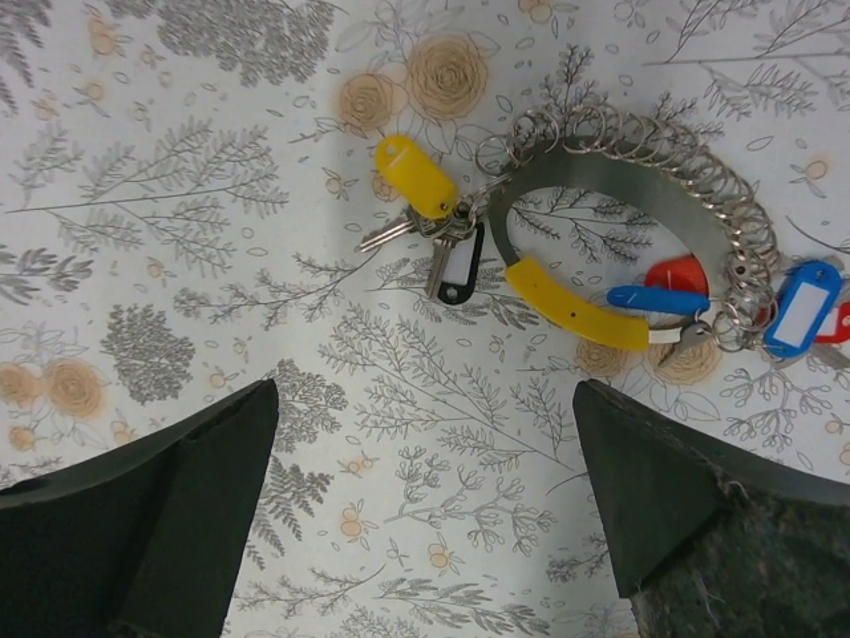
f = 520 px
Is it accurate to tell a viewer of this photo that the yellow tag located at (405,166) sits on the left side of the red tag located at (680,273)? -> yes
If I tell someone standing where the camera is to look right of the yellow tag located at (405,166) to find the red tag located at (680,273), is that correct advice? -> yes
